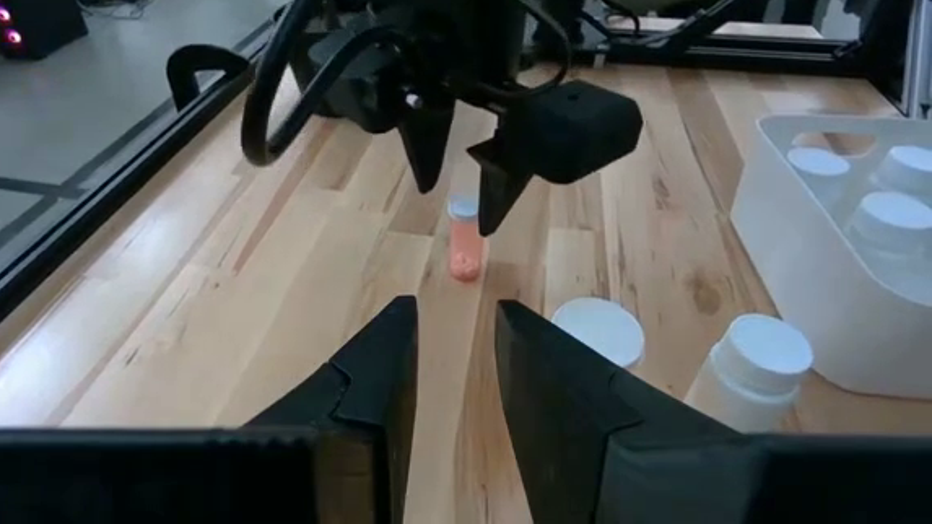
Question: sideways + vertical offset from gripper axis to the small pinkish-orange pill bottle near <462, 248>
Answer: 1 inch to the right; 3 inches down

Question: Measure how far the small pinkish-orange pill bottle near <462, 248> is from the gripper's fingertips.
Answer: 10 inches

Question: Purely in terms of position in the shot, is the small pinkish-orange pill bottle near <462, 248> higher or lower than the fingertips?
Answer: higher

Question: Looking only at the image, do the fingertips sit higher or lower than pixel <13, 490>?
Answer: higher

